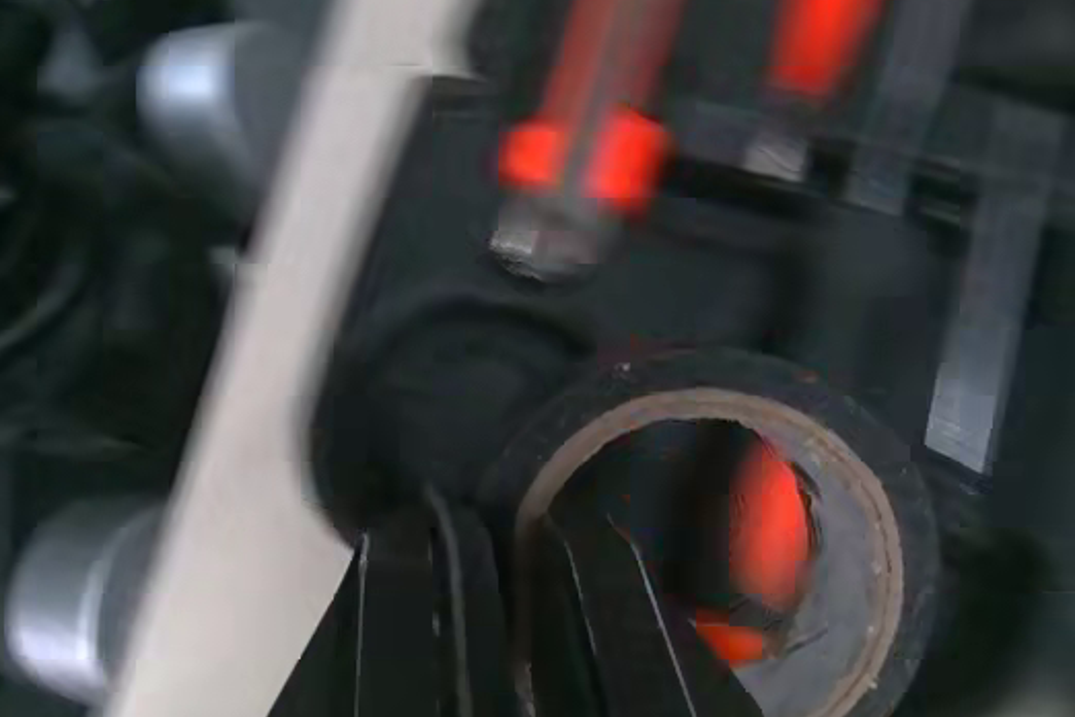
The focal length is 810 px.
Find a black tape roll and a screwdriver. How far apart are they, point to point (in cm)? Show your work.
Black tape roll: pixel (824, 695), depth ≈ 9.2 cm
Screwdriver: pixel (581, 165), depth ≈ 17.2 cm
Difference across the image ≈ 8.8 cm
Depth difference = 17.2 - 9.2 = 8.0 cm
Total distance = sqrt(difference across the image^2 + depth difference^2) = sqrt(8.8^2 + 8.0^2) = 11.9 cm
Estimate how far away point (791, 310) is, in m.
0.152
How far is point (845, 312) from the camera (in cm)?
15.0
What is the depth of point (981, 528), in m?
0.142
